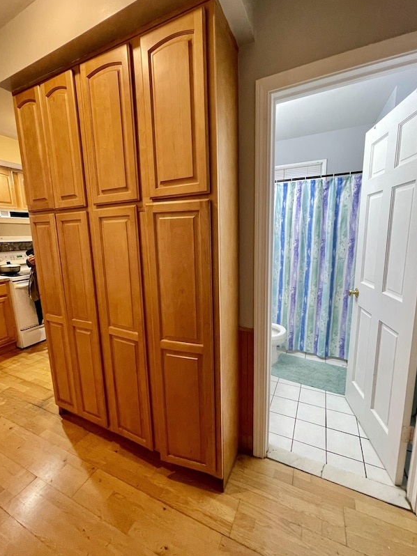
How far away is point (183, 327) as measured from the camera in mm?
1167

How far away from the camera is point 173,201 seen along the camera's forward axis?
1.07m

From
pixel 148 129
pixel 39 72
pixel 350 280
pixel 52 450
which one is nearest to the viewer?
pixel 148 129

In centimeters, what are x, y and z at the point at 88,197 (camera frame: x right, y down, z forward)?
(-70, -47, 132)

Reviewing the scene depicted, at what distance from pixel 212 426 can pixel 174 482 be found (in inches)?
19.4

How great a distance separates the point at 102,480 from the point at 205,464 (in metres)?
0.63

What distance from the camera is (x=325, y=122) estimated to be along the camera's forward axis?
2.31 meters

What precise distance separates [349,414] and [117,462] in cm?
171

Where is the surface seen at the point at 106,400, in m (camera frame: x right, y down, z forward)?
(-0.68, 0.81, 1.56)

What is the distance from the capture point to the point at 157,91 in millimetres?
1017

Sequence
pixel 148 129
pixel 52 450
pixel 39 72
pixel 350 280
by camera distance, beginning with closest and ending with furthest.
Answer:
pixel 148 129 < pixel 39 72 < pixel 52 450 < pixel 350 280

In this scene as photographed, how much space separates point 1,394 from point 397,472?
3.02 metres

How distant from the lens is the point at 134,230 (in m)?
1.20

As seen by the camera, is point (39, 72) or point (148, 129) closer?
point (148, 129)

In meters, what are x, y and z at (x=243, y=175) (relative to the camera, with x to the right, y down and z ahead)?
(0.19, -0.57, 1.28)

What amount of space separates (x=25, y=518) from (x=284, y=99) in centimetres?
252

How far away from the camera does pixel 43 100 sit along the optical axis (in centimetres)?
133

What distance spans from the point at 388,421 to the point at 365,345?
1.51 ft

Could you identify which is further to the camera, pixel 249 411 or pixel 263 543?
pixel 249 411

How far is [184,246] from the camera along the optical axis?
42.6 inches

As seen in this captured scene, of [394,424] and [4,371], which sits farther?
[4,371]

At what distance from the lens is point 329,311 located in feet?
8.51

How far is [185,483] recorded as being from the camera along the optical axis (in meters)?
1.37
